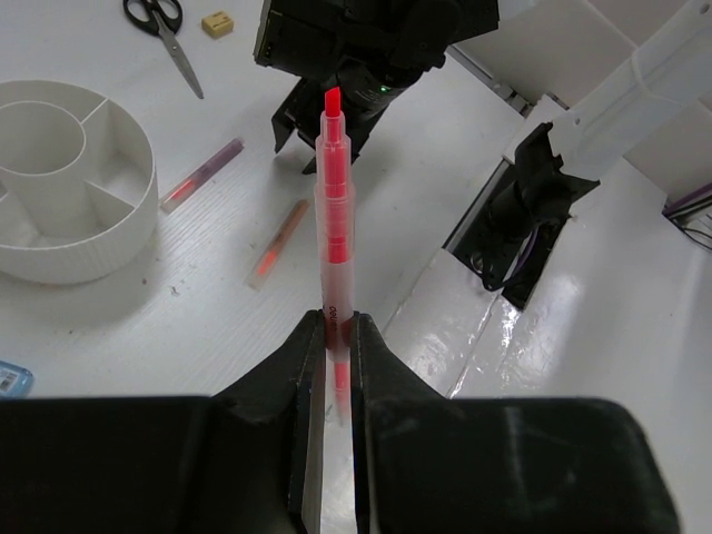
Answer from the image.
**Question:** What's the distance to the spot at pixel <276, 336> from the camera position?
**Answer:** 41.8 centimetres

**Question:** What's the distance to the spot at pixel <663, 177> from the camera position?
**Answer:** 71.1 centimetres

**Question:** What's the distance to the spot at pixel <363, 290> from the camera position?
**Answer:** 46.9 centimetres

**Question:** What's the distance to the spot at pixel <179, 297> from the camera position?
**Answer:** 40.0 centimetres

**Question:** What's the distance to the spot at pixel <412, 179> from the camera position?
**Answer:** 55.2 centimetres

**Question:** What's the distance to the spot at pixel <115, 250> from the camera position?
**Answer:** 33.7 centimetres

